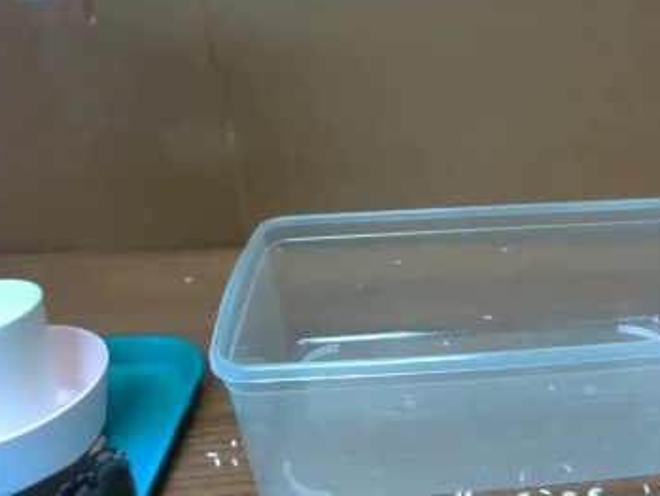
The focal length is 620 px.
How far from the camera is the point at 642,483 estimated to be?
314 mm

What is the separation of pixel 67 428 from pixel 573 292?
348mm

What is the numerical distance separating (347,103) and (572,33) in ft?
0.712

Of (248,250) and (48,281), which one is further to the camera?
(48,281)

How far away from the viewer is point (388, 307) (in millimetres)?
466

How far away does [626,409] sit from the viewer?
29.1 centimetres

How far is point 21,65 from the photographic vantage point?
0.606 m

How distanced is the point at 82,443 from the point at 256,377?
136mm

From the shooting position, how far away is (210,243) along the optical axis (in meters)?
0.666

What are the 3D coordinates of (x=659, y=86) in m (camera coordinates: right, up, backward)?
(0.312, 0.155, -0.544)

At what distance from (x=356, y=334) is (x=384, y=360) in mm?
198

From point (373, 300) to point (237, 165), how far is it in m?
0.236

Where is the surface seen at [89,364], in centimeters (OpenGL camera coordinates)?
(-14.3, -7.1, -39.6)

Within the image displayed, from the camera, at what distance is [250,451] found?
1.023ft

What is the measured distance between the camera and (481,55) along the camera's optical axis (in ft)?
1.813

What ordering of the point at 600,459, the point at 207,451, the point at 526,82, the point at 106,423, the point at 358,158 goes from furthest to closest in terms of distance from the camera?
the point at 358,158 > the point at 526,82 > the point at 106,423 > the point at 207,451 > the point at 600,459

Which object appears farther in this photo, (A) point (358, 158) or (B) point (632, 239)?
(A) point (358, 158)

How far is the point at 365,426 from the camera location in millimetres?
301

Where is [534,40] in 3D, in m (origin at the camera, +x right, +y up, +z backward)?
(0.186, 0.189, -0.541)

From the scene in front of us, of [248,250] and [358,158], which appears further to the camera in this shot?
[358,158]

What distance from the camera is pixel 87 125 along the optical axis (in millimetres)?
625

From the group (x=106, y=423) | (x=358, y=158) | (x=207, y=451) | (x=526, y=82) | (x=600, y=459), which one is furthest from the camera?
(x=358, y=158)
